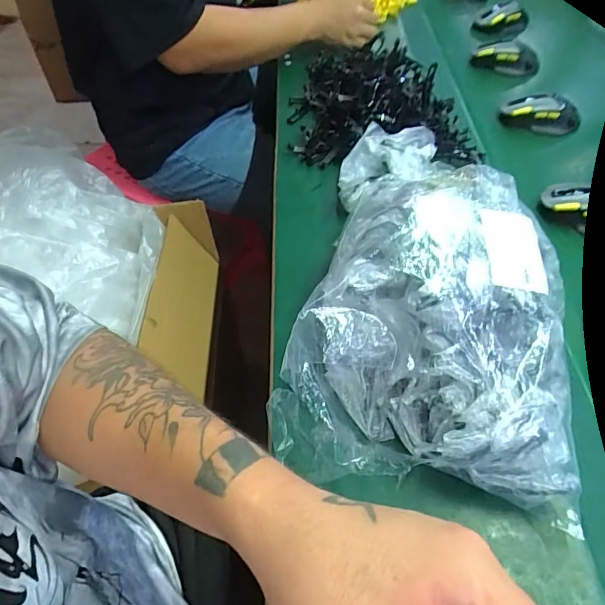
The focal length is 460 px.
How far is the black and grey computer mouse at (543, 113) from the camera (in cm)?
66.0
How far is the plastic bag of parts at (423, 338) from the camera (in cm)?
40.2
